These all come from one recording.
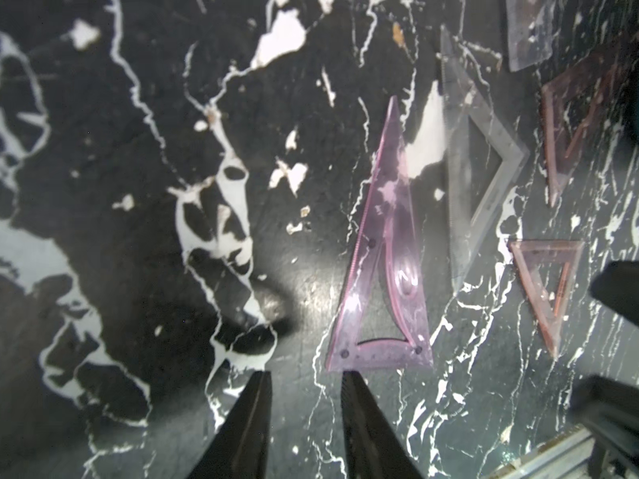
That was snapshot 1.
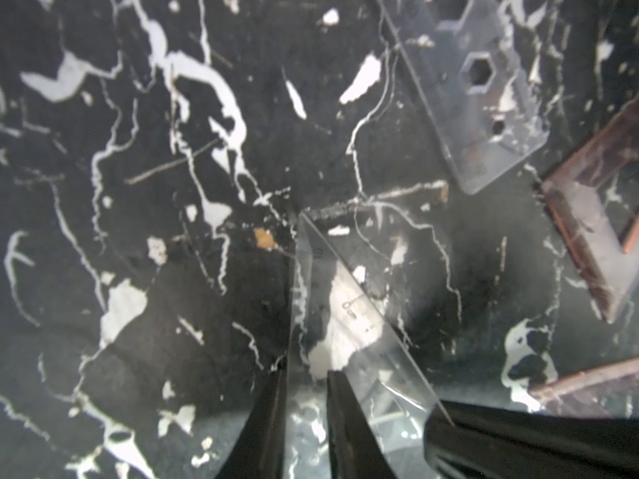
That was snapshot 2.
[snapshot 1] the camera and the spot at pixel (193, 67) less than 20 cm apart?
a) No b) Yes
b)
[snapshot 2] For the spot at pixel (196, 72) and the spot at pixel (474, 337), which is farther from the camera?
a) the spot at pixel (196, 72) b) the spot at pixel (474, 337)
b)
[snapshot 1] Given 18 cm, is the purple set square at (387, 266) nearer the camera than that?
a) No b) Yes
b)
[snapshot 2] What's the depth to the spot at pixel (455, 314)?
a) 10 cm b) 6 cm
a)
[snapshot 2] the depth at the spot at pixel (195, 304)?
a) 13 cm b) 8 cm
b)
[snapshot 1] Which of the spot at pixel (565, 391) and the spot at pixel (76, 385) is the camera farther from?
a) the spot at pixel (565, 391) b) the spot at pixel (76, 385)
a)
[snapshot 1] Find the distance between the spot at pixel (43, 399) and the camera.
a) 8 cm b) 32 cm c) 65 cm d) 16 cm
a)
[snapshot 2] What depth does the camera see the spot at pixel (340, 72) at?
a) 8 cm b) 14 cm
a)
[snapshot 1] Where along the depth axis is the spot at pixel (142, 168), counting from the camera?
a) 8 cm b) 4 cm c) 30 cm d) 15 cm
a)
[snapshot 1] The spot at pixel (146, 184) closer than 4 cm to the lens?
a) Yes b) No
b)
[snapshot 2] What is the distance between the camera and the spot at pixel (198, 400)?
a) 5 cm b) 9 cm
b)
